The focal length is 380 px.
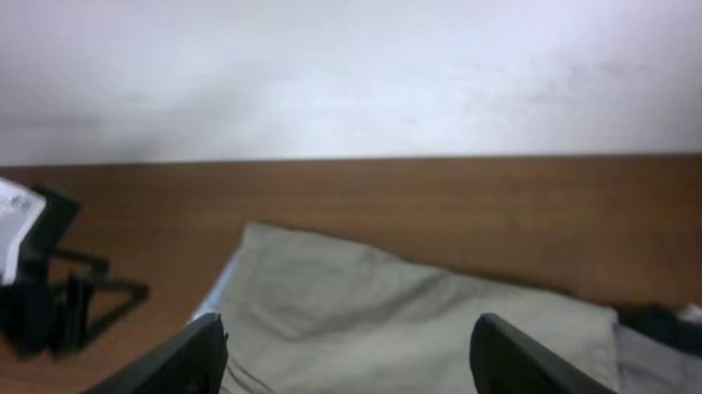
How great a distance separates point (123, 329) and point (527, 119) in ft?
2.383

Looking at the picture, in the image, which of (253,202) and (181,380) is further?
(253,202)

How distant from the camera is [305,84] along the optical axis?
58.0cm

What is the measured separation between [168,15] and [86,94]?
0.822 ft

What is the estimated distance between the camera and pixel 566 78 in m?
0.540

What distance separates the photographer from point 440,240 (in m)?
0.609

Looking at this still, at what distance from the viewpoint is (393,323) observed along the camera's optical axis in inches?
21.45

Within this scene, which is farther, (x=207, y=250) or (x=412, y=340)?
(x=207, y=250)

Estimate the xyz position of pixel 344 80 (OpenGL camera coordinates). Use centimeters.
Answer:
(-1.1, 17.7, -57.1)

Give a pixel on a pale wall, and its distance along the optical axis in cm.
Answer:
[351, 66], 54.8 cm

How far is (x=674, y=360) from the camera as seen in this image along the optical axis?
0.451 meters

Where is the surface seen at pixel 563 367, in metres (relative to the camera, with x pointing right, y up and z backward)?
(0.037, -0.030, -0.066)

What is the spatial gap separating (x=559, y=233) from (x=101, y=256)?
0.779 meters

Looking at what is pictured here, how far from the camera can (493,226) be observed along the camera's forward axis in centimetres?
61.3

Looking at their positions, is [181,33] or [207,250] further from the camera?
[207,250]

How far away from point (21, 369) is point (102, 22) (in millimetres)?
532

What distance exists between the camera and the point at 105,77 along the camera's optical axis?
1.944 ft

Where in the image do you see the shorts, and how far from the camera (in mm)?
(409, 322), 543 mm

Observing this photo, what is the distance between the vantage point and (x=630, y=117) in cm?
59.3
